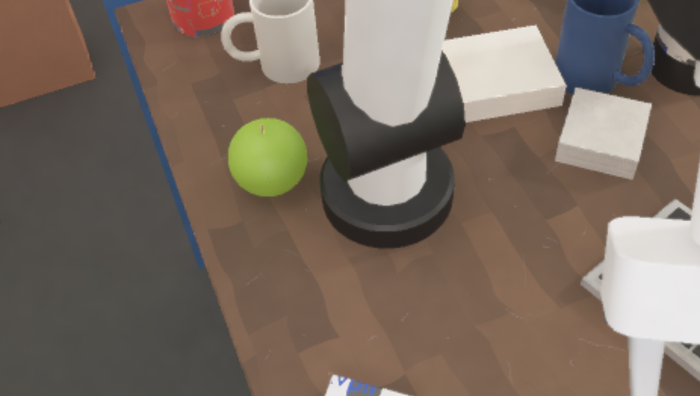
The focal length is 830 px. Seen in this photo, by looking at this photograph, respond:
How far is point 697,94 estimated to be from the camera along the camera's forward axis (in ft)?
2.841

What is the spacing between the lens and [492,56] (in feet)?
2.874

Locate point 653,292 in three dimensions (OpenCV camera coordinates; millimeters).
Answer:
(128, 40, 353)

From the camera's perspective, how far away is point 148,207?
6.245 feet

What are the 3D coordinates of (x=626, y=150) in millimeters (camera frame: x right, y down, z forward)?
(263, -45, 790)

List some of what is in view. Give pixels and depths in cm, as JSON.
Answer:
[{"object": "mug", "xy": [280, 35], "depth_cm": 85.9}, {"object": "box", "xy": [603, 133], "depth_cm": 80.5}]

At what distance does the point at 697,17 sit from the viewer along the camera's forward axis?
1.065ft

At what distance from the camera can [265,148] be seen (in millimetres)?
766

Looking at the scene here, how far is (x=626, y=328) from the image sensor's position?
36.3cm

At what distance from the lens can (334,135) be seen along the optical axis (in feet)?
2.246

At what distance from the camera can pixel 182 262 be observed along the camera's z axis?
1806 millimetres
